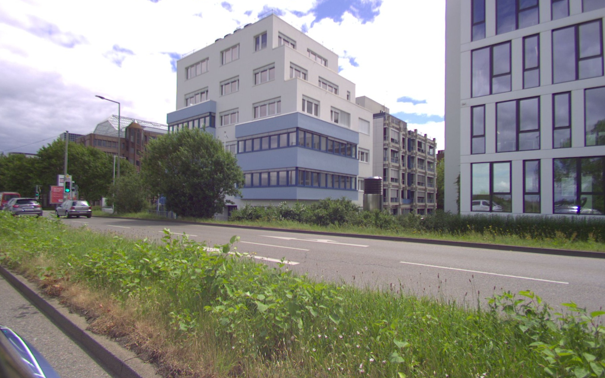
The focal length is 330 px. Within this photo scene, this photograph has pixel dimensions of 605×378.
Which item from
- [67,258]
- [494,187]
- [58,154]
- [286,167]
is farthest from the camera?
[58,154]

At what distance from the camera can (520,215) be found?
63.1 ft

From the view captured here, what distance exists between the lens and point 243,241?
38.1 ft

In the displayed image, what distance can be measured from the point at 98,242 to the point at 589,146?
73.0 ft

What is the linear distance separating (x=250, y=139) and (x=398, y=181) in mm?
36482

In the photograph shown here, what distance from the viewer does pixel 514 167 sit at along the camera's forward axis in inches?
770

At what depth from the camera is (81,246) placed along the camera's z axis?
6.76 metres

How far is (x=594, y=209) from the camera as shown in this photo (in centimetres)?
1758

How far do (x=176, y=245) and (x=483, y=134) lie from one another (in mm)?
19044

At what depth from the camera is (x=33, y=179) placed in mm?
65679

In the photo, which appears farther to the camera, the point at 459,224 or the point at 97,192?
the point at 97,192

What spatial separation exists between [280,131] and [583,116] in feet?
72.9

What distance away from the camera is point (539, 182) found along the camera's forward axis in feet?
62.1

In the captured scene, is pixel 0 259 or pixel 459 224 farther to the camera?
pixel 459 224

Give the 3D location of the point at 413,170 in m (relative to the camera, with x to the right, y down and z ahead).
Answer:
(22.58, -3.76, 68.33)

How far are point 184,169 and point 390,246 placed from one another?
14.7 metres

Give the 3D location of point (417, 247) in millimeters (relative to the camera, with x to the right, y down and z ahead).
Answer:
(3408, 1690, 9927)

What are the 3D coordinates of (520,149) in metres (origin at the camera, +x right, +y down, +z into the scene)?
(12.61, -2.22, 19.52)

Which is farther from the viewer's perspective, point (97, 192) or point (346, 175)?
point (97, 192)

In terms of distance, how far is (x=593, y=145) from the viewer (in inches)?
689

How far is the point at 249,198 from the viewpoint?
3453 cm

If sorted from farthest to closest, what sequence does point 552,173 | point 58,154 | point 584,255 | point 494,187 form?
point 58,154 → point 494,187 → point 552,173 → point 584,255

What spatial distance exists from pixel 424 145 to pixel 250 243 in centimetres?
6997
